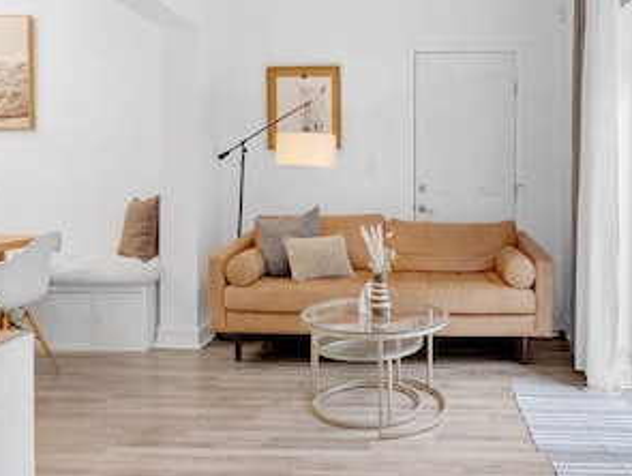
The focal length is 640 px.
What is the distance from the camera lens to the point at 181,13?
3.92 metres

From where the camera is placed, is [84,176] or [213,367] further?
[84,176]

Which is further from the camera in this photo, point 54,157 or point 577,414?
point 54,157

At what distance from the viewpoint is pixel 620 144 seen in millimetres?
3268

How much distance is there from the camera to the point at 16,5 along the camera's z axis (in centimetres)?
498

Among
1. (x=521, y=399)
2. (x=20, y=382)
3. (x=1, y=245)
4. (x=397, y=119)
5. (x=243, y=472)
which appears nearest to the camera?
(x=20, y=382)

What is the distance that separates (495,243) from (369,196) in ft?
3.36

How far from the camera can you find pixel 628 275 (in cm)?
344

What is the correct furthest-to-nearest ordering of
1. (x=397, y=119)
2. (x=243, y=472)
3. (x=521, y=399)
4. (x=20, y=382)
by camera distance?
1. (x=397, y=119)
2. (x=521, y=399)
3. (x=243, y=472)
4. (x=20, y=382)

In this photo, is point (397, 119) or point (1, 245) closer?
point (1, 245)

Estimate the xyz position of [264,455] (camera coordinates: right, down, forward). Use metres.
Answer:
(-0.19, 0.90, 2.80)

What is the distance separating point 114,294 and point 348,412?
6.45 ft

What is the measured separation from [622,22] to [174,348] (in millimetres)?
3442

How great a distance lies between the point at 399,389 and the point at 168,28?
2.75m

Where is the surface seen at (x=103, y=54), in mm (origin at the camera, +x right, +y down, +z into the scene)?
(-1575, -1405, 4976)

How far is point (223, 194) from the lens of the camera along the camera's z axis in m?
4.97

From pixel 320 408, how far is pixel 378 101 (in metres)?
2.43

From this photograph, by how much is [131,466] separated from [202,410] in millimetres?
596

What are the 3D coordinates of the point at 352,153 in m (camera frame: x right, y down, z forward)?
(0.30, -0.66, 4.83)

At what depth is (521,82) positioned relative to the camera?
4534 mm

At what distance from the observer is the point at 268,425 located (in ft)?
10.2

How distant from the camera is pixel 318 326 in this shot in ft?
9.96

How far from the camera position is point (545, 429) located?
9.49 feet
